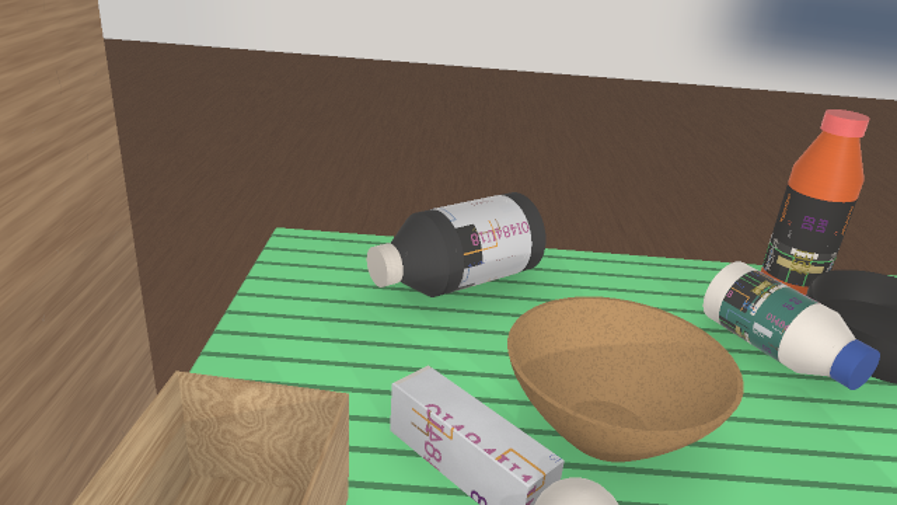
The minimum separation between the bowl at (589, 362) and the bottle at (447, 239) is 9 cm.
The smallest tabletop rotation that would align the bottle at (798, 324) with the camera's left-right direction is 60 degrees.
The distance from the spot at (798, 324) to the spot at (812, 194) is 13 cm.
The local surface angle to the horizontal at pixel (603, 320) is 61 degrees.
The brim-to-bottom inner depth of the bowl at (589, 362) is 5 cm.
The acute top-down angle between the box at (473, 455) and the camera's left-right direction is 46 degrees.
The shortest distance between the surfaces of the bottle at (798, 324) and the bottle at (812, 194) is 5 cm.
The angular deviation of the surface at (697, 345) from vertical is 23 degrees.
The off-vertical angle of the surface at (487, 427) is 90 degrees.
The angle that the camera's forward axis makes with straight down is 63 degrees.
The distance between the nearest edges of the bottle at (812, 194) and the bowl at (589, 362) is 19 cm.
